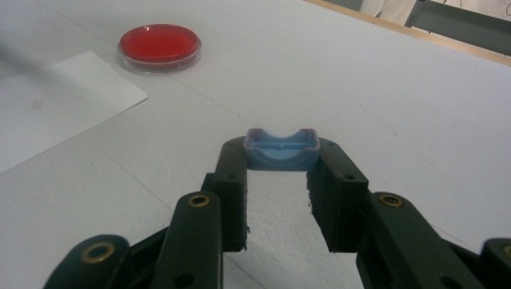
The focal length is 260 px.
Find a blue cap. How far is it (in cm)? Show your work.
Pixel: (280, 149)
Endpoints: (245, 150), (318, 150)
Size in the image = 318 - 245 = 73 px
True size ≈ 2.2 cm
Depth = focal length * true size / size in the image = 260 * 2.2 / 73 = 7.8 cm
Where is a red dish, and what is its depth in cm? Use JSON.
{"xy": [159, 43], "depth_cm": 25.9}
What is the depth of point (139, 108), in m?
0.21
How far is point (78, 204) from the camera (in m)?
0.15
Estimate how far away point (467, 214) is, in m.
0.17
